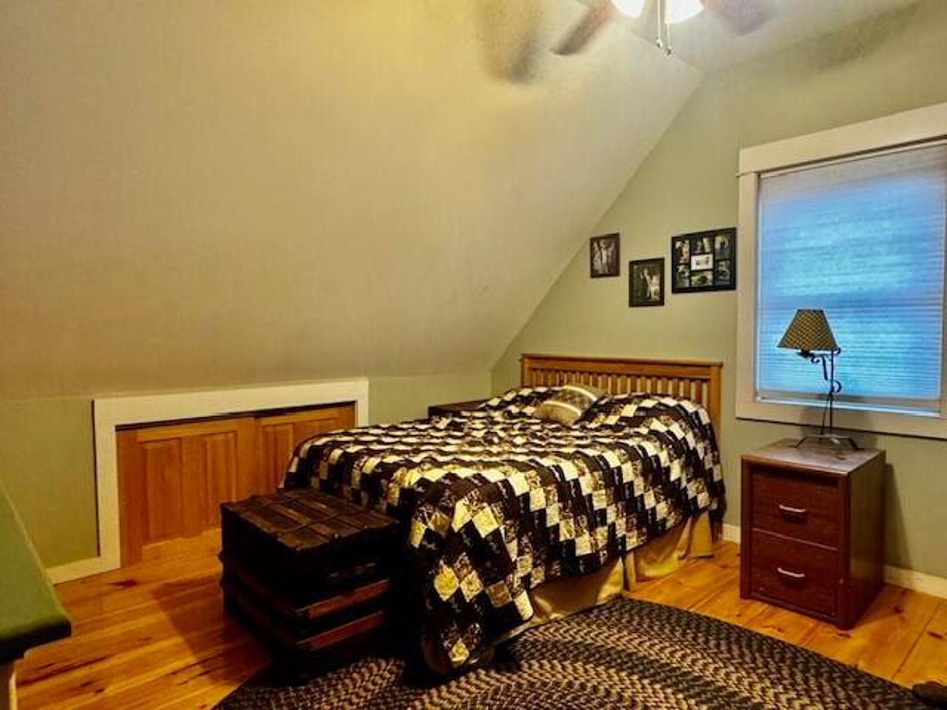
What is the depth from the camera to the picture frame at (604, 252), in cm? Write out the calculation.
Opposite edges: (604, 234), (604, 278)
True span across the view ≈ 28.2 cm
Span in pixels = 278 - 234 = 44 px
Focal length ≈ 610 px
Distance from the camera = focal length * true span / span in pixels = 610 * 28.2 / 44 = 391.0 cm
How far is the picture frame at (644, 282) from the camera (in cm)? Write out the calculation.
Opposite edges: (646, 258), (646, 306)
True span across the view ≈ 29.1 cm
Span in pixels = 306 - 258 = 48 px
Distance from the camera = focal length * true span / span in pixels = 610 * 29.1 / 48 = 369.8 cm
